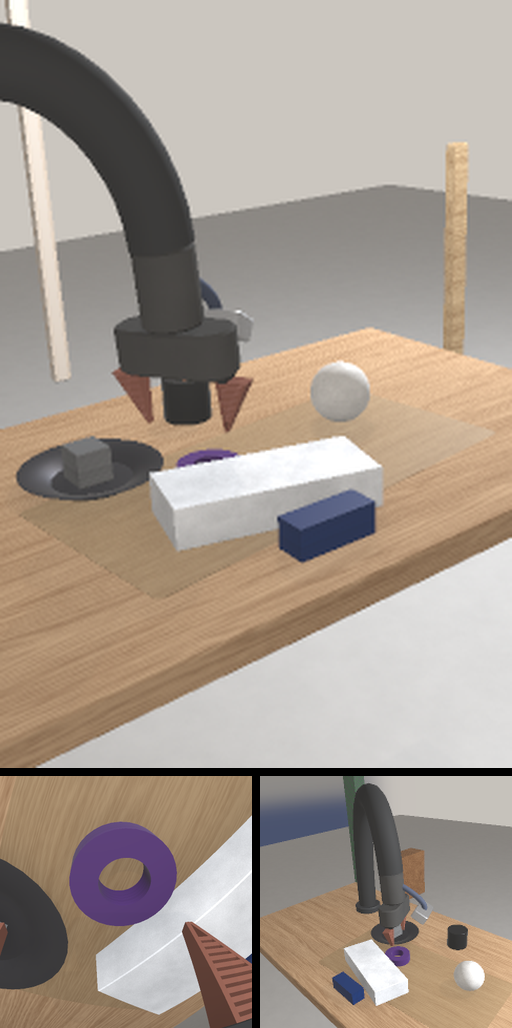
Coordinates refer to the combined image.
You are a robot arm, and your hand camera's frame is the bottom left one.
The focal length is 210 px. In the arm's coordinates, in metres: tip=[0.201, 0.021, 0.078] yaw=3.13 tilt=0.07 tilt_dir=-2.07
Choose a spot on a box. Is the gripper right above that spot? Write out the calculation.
Box: pixel (216, 902)
Going straight down, the gripper lands at: (92, 888)
Error right in the picture: about 0.073 m
Error up in the picture: about 0.001 m
Picture right, in the arm's axes = (cos(yaw), sin(yaw)) = (cos(3.13), sin(3.13)) = (-1.000, 0.012)
Picture up, in the arm's axes = (-sin(yaw), cos(yaw)) = (-0.012, -1.000)
Move = error right * picture right + error up * picture up = 0.073 * (-1.000, 0.012) + 0.001 * (-0.012, -1.000) = (-0.073, 0.000) m
Target = tip + move = (0.201, 0.021) + (-0.073, 0.000) = (0.128, 0.021) m
Distance to move = sqrt((-0.073)^2 + 0.000^2) = 0.073 m
Lined up (within 0.02 m)? 0.073 >= 0.02, so no
